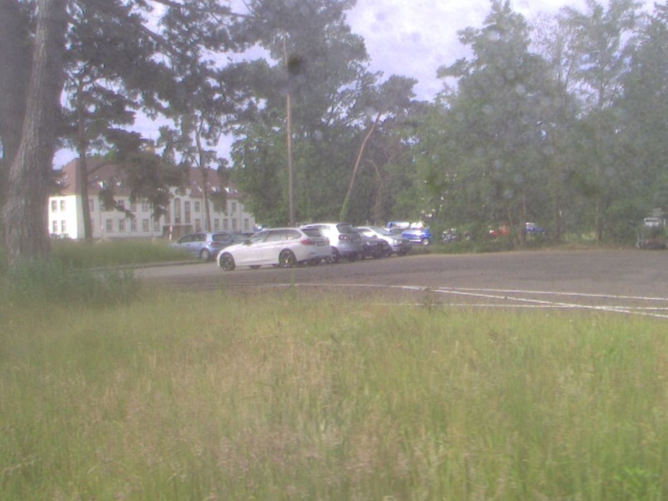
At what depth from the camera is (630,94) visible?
26398mm

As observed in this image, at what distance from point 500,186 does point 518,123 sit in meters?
2.69

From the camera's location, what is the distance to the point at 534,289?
12.4 m

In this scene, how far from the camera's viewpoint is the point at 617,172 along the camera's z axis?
28415mm

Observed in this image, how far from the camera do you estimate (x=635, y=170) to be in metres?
26.8

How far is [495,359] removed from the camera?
513cm

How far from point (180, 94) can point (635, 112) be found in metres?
17.3

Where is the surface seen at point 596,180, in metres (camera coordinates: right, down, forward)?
(9.38, -2.39, 24.74)

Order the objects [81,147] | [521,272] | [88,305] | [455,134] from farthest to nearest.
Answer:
[81,147], [455,134], [521,272], [88,305]

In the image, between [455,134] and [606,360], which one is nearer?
[606,360]

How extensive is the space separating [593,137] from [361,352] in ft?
91.2

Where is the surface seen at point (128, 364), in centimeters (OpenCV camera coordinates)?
(-179, 97, 636)

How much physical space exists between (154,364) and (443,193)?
25.0 meters

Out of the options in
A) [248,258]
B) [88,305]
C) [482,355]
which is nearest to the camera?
[482,355]

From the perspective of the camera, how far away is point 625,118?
25.0 meters

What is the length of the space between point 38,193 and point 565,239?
27.3 meters

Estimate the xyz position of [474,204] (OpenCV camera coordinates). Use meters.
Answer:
(6.23, -1.94, 30.99)

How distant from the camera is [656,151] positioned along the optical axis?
27.9 m

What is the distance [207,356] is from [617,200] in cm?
2739

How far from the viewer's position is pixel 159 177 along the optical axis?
41.6m

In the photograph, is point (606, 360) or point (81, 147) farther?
point (81, 147)

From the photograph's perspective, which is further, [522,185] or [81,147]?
[81,147]

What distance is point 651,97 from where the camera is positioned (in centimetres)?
2796
